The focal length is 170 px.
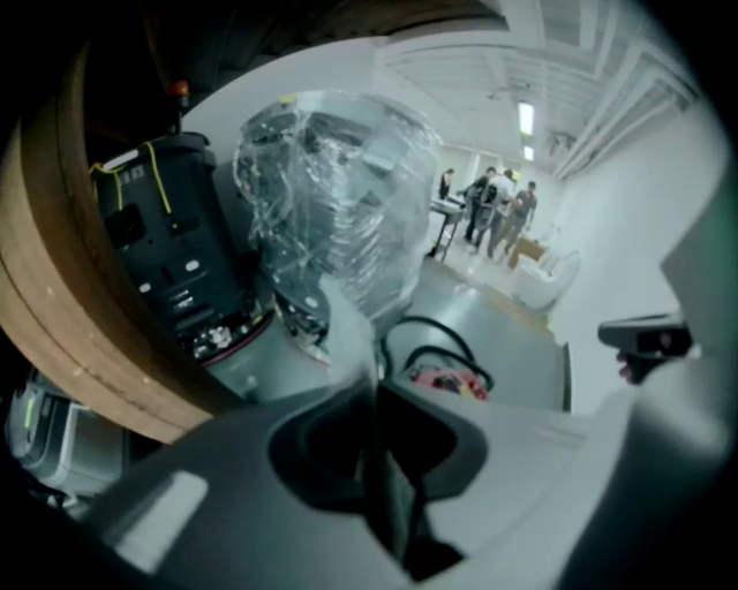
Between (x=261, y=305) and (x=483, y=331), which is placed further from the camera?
(x=483, y=331)

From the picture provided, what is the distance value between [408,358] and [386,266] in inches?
22.14

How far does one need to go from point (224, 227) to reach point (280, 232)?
0.417 meters

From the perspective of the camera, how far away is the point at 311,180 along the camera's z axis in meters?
0.356

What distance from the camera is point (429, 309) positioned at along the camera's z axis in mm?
1251

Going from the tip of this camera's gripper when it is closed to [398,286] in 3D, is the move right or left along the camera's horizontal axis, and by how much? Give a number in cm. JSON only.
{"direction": "right", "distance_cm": 12.1}

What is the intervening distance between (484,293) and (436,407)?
1.894 metres

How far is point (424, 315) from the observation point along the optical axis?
1197 mm

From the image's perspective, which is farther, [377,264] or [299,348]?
[299,348]

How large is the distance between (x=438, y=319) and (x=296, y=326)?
0.926 meters

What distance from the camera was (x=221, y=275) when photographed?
0.634 meters

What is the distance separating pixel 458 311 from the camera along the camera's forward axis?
4.200ft

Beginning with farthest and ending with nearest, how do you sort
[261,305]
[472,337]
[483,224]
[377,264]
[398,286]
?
1. [483,224]
2. [472,337]
3. [261,305]
4. [398,286]
5. [377,264]

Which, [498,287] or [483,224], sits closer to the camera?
[498,287]

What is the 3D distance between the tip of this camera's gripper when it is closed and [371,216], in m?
0.415

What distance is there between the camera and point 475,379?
1.405 ft

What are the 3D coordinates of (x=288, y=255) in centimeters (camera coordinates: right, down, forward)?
(-26.6, -13.6, 53.4)

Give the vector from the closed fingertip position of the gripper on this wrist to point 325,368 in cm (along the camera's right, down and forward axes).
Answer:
(-23.0, 30.9, 71.8)

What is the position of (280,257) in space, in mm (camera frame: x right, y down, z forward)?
(-312, -138, 566)

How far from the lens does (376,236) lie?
19.04 inches

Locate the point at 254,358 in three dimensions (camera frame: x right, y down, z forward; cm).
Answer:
(-61.3, 33.2, 79.8)

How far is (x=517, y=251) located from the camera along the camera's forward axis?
257.8 centimetres

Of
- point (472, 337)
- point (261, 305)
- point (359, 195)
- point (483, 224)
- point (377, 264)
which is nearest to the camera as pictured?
point (359, 195)

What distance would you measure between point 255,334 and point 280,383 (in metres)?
0.324

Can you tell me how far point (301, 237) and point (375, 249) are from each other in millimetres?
218

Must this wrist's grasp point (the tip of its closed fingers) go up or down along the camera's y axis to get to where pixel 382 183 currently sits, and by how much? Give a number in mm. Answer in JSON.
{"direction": "up", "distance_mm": 336}

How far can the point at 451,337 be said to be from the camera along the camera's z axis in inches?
42.37
